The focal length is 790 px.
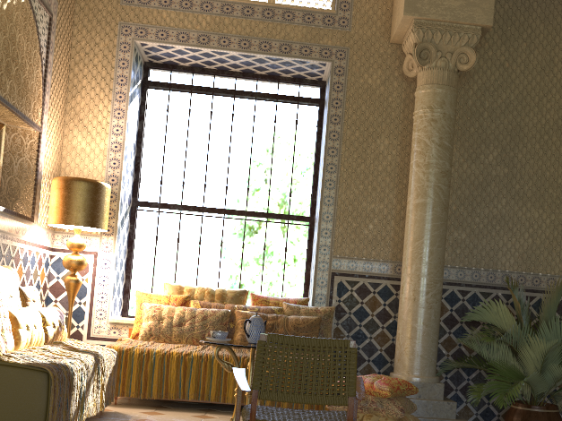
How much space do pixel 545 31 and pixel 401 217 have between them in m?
3.53

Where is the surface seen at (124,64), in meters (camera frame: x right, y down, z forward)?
(-2.19, -2.04, 11.66)

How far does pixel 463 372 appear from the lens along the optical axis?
11.2 meters

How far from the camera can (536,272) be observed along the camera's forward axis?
1143 centimetres

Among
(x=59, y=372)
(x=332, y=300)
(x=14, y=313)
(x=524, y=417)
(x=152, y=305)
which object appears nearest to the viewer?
(x=59, y=372)

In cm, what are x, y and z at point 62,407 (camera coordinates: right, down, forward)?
(-188, 169, 683)

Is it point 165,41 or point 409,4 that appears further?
point 165,41

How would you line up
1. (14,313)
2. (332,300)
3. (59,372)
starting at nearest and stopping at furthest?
(59,372), (14,313), (332,300)

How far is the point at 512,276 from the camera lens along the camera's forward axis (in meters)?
11.4

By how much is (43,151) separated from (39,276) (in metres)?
1.64

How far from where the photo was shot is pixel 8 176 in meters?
9.94

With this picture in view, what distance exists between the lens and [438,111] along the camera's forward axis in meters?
10.7

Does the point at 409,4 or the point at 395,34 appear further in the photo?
the point at 395,34

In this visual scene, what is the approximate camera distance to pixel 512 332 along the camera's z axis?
10.2m

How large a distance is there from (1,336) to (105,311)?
4315 millimetres

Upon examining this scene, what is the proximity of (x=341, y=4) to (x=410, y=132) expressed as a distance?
2100 millimetres

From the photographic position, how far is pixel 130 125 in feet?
38.8

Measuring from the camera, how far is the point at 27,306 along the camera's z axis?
8.49 metres

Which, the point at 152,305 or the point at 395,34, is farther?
the point at 395,34

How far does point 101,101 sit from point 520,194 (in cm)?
616

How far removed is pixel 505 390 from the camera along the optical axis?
898 centimetres

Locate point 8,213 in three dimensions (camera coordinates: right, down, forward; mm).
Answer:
(-3084, 52, 9315)

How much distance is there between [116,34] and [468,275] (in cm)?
608
